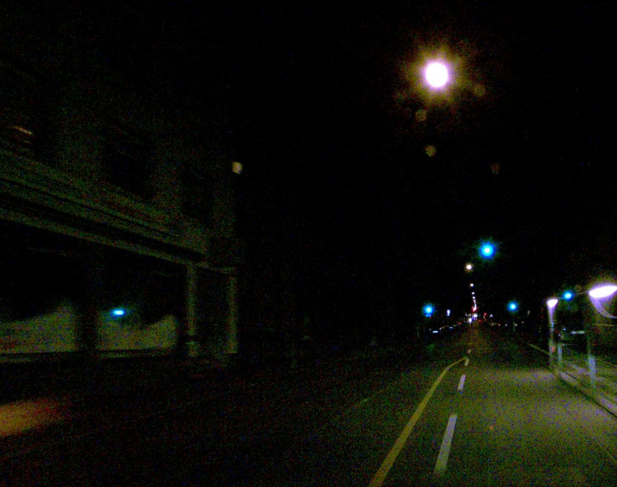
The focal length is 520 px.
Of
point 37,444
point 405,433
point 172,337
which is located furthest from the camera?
point 172,337

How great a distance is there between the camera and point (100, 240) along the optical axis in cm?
1327

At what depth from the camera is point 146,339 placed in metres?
14.6

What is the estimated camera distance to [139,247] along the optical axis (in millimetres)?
14567

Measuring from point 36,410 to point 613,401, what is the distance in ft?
34.3

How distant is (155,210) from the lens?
49.3 feet

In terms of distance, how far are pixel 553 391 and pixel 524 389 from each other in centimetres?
70

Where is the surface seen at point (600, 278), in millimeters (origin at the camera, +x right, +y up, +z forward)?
(15591, -1627, 24952)

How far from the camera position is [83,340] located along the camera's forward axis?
1258 cm

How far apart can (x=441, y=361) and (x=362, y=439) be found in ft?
42.5

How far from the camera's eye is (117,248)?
13.8 metres

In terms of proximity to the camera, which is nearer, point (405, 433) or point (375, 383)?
point (405, 433)

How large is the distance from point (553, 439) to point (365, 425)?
292 centimetres

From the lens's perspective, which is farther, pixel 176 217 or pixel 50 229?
pixel 176 217

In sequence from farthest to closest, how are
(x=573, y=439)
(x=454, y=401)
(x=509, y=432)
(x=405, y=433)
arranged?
(x=454, y=401) → (x=405, y=433) → (x=509, y=432) → (x=573, y=439)

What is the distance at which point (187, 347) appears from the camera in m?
15.9

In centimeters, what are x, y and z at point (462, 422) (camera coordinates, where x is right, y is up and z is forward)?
(222, -255, 708)

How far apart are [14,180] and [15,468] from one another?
222 inches

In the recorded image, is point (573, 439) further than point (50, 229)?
No

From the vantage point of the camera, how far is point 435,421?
7260 millimetres

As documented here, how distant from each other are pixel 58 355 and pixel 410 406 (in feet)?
23.3

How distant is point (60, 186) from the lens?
39.8 feet

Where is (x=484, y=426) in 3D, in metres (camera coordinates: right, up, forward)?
(2.43, -2.53, 6.74)
